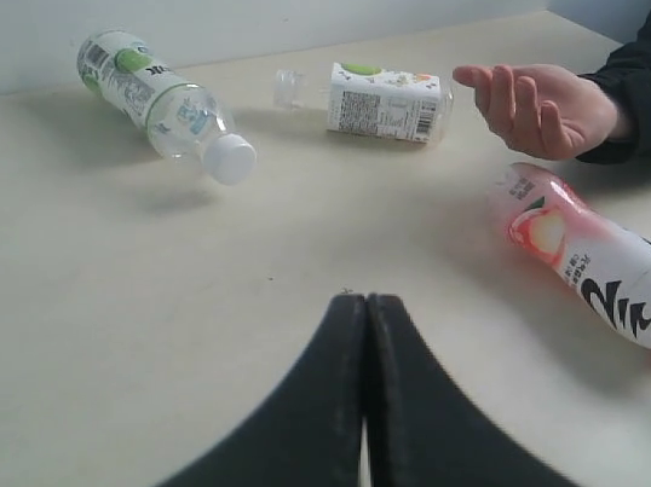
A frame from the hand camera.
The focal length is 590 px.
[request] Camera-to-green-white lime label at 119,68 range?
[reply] 21.4 in
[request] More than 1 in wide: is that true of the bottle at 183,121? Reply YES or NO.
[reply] YES
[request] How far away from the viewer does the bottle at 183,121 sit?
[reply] 19.8 in
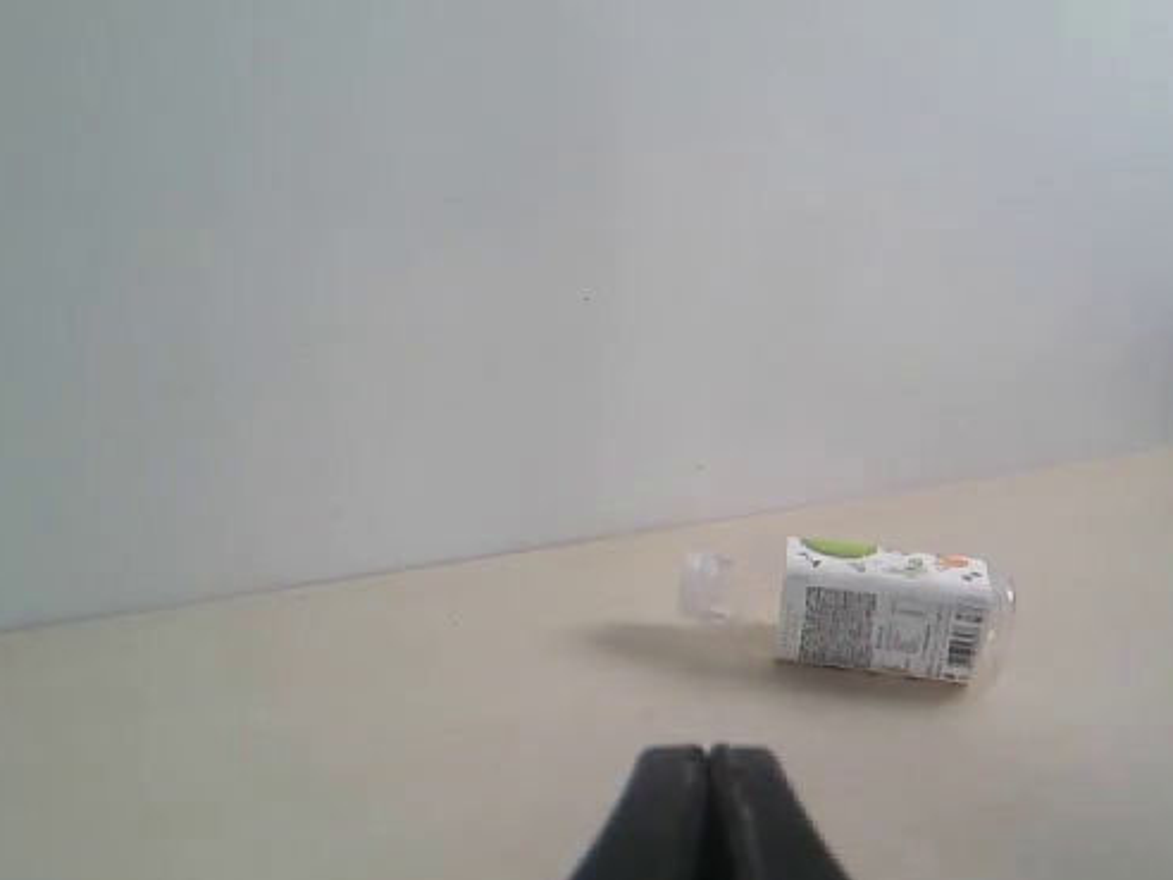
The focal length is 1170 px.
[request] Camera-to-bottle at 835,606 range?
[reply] 24.7 in
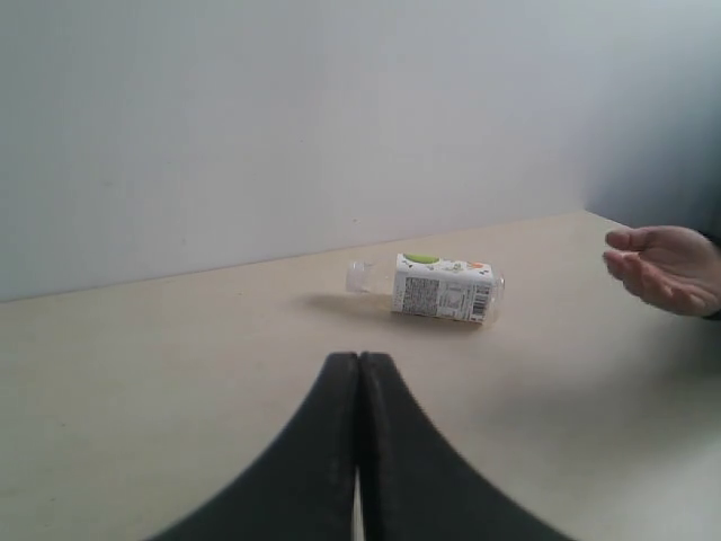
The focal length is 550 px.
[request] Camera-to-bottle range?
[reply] 24.7 in
